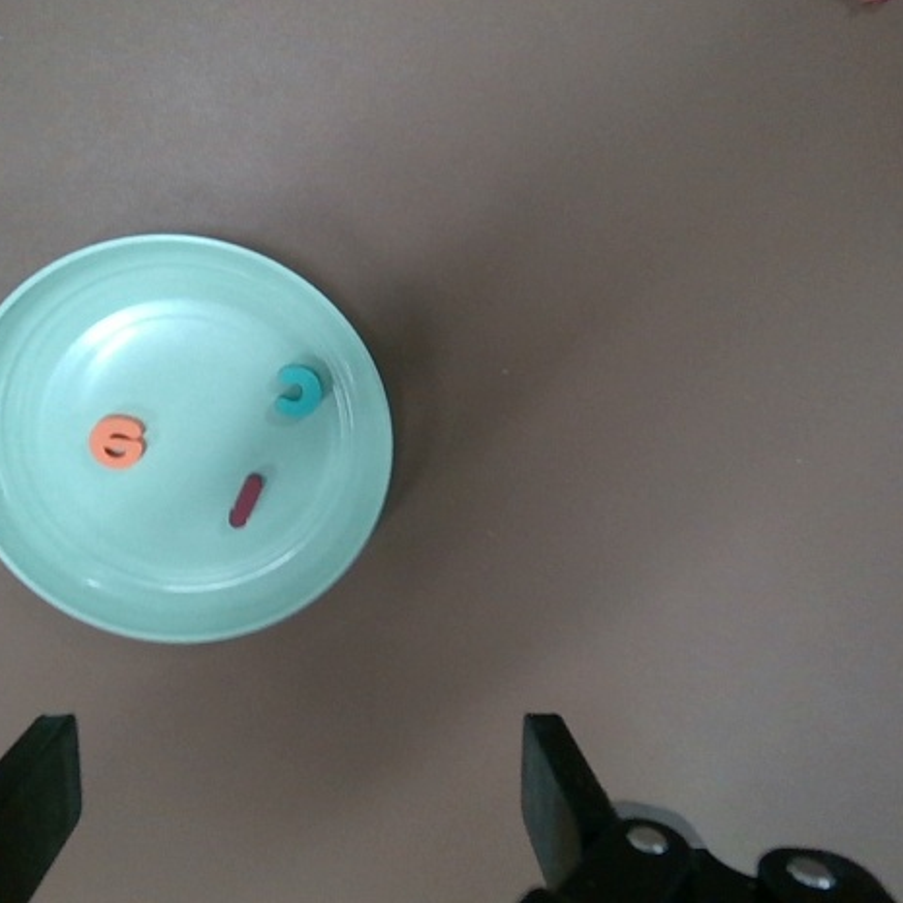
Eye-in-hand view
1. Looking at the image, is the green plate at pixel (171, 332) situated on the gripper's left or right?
That's left.
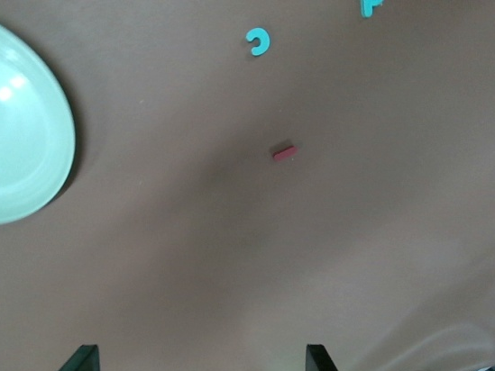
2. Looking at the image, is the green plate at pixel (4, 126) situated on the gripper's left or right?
That's left.
